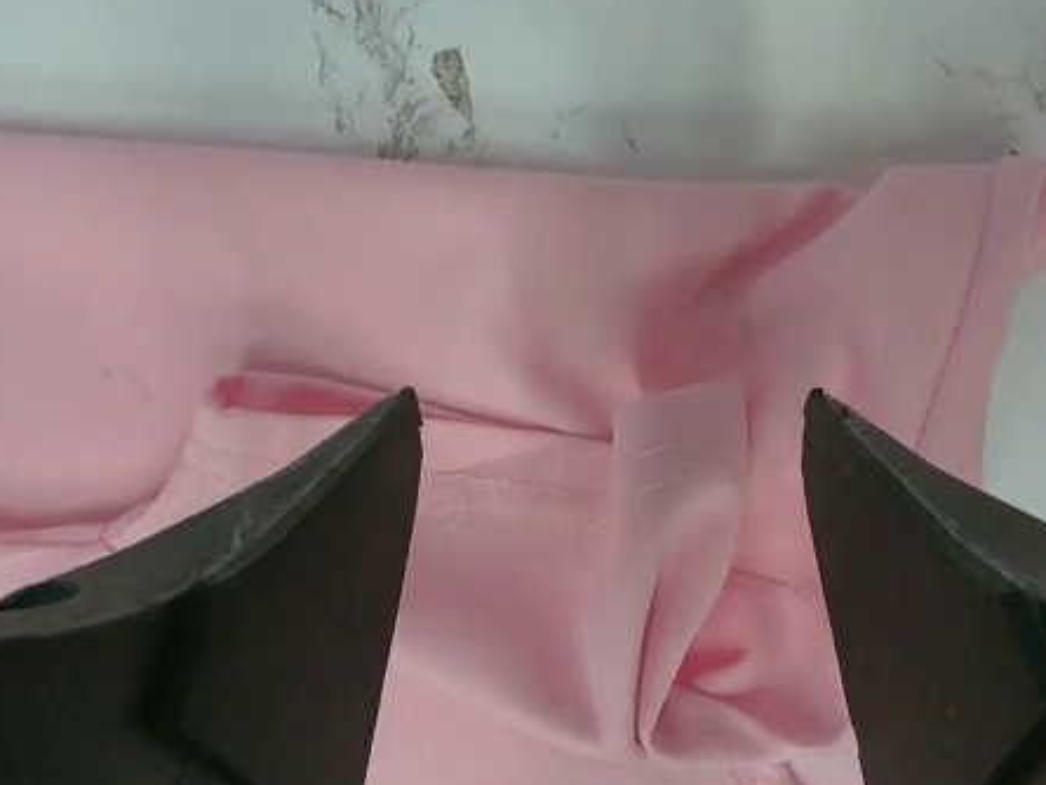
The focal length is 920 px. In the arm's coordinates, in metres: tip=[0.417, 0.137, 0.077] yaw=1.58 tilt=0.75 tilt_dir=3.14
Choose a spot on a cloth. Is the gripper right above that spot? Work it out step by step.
Cloth: pixel (121, 330)
Going straight down, the gripper lands at: (607, 352)
Gap right in the picture ~ -0.110 m
Gap up in the picture ~ 0.006 m
Picture right, in the arm's axes = (cos(yaw), sin(yaw)) = (cos(1.58), sin(1.58)) = (-0.009, 1.000)
Picture up, in the arm's axes = (-sin(yaw), cos(yaw)) = (-1.000, -0.009)
Move = gap right * picture right + gap up * picture up = -0.110 * (-0.009, 1.000) + 0.006 * (-1.000, -0.009) = (-0.005, -0.110) m
New position = tip + move = (0.417, 0.137) + (-0.005, -0.110) = (0.412, 0.027) m
Distance to move = sqrt((-0.005)**2 + (-0.110)**2) = 0.110 m
Lined up (within 0.02 m)? 0.110 >= 0.02, so no
